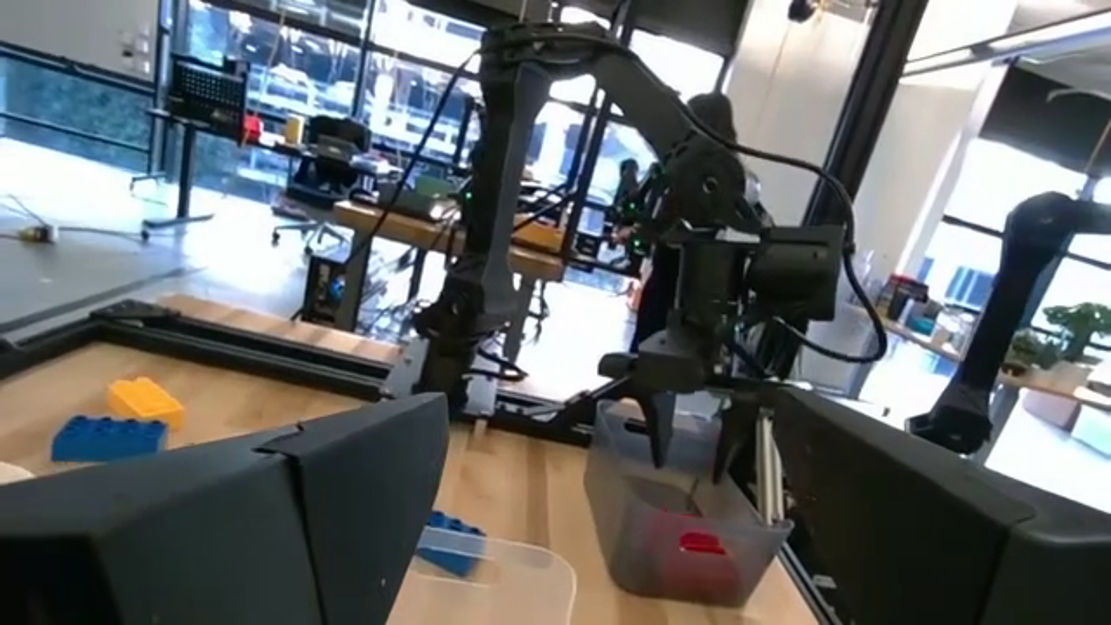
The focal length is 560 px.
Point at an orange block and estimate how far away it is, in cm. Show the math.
Location: (141, 400)
Endpoints: (107, 391), (182, 408)
Size in pixels = √((182 - 107)² + (408 - 391)²) = 77 px
True size ≈ 6.5 cm
Distance = focal length · true size / size in pixels = 560 · 6.5 / 77 = 47.3 cm
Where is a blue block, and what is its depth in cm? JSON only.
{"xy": [94, 440], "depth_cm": 42.2}
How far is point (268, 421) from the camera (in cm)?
54.0
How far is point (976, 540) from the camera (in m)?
0.060
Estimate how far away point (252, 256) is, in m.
3.654
